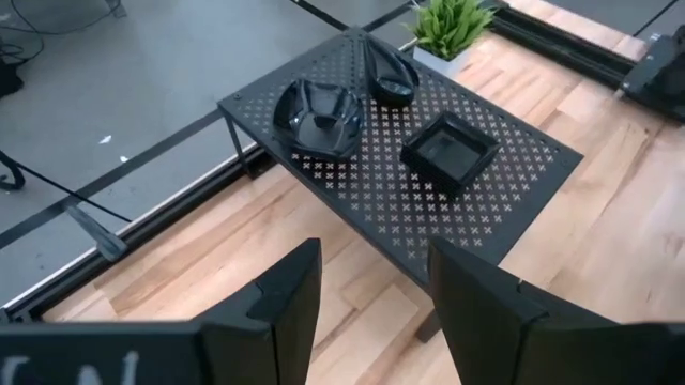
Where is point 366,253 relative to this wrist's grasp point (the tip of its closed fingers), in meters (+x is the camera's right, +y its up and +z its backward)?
(0.016, -0.053, -0.318)

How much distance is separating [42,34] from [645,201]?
9.585 feet

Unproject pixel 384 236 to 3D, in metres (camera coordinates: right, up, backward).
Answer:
(0.033, -0.034, -0.291)

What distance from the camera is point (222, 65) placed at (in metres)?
1.94

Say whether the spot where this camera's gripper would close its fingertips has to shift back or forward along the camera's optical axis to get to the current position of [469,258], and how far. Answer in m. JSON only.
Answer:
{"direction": "back", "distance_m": 0.023}

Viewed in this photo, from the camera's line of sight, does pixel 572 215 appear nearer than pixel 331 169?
No

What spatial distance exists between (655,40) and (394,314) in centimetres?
72.5

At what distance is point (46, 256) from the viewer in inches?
51.45

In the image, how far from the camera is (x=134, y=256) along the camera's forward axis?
423 millimetres

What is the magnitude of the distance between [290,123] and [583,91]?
1.801 ft

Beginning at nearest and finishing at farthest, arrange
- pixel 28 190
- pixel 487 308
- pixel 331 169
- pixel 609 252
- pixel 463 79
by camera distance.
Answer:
pixel 487 308
pixel 331 169
pixel 609 252
pixel 463 79
pixel 28 190

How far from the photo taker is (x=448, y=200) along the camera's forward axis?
1.022 ft

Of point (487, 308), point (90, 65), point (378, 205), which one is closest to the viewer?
point (487, 308)

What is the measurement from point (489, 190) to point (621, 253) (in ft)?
0.83

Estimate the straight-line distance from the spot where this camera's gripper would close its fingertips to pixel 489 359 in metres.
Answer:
0.05

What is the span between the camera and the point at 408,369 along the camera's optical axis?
35.7 cm

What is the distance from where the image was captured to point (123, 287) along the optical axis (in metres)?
0.40

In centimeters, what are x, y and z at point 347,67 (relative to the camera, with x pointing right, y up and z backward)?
(0.2, 15.3, -41.4)

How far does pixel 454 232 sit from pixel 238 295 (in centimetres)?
25.2

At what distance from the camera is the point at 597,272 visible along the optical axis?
0.42m

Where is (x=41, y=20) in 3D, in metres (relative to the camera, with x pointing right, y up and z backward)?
(-1.885, 1.087, -2.130)

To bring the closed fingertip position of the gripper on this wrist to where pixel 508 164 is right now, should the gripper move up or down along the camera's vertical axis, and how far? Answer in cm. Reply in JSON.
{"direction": "up", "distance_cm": 5.0}

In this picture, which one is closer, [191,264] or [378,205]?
[378,205]

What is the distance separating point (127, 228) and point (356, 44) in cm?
36.5

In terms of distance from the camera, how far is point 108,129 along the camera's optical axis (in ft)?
5.46

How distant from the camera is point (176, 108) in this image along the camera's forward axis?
5.722 feet
